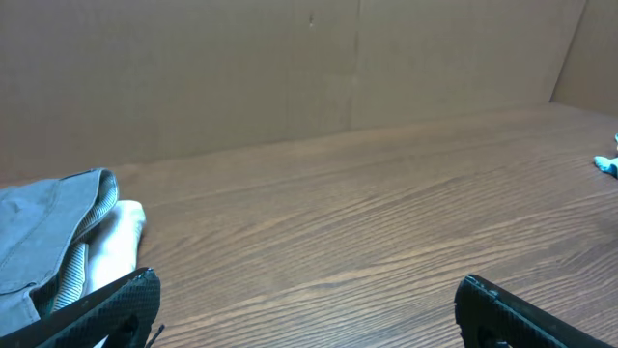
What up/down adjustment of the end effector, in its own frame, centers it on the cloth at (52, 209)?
down by 0.084 metres
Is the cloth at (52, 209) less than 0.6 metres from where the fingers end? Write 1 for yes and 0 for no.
1
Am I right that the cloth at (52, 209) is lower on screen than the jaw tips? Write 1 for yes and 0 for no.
0
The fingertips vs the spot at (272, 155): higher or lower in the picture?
lower
